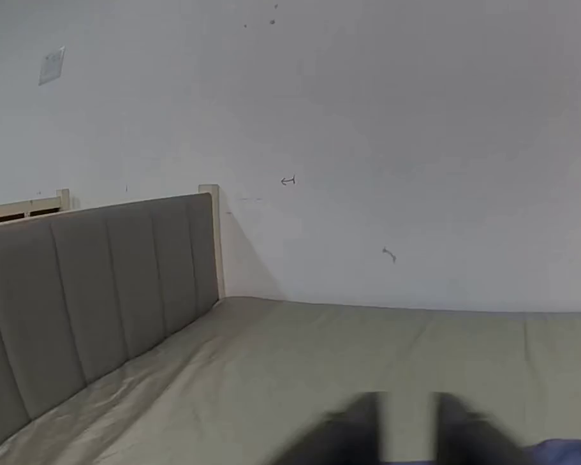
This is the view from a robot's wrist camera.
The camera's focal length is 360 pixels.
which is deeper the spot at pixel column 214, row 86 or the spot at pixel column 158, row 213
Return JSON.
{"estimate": "spot at pixel column 214, row 86"}
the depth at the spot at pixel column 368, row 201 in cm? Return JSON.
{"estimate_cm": 109.9}
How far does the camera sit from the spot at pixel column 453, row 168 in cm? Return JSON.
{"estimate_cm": 98.9}
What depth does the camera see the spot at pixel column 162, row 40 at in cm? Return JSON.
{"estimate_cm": 130.0}
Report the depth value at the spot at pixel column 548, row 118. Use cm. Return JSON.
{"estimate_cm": 85.4}
